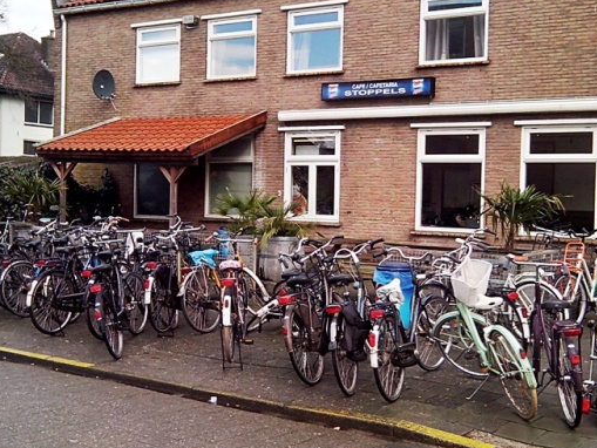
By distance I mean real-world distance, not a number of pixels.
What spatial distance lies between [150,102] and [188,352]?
10504 mm

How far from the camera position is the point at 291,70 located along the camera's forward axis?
53.1 ft

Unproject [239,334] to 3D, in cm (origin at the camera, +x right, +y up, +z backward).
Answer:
(-61, -115, -826)

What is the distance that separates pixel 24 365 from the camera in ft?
28.3

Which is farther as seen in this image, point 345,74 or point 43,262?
point 345,74

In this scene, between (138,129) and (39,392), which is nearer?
(39,392)

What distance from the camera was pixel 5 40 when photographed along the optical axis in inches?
1162

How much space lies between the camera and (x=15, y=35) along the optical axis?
4483 cm

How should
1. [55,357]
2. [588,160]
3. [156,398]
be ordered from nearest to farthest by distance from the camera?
[156,398] → [55,357] → [588,160]

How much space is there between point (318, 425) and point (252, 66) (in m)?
11.5

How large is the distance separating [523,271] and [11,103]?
34.9 metres

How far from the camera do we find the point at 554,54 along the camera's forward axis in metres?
13.4

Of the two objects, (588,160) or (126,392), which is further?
(588,160)

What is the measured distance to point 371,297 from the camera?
8121 mm

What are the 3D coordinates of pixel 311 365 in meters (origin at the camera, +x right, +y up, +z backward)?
(0.12, -1.32, -7.44)

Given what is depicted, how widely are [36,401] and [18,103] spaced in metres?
35.8

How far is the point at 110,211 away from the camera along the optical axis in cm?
1830

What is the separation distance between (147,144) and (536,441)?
11.3 m

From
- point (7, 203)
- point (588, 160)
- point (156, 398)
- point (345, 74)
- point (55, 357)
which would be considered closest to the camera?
point (156, 398)

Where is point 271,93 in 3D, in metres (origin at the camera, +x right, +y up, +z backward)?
(-0.56, 2.69, -16.40)

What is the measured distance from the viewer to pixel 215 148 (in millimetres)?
15664

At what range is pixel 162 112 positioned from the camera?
18051 mm

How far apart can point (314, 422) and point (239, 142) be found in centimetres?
1082
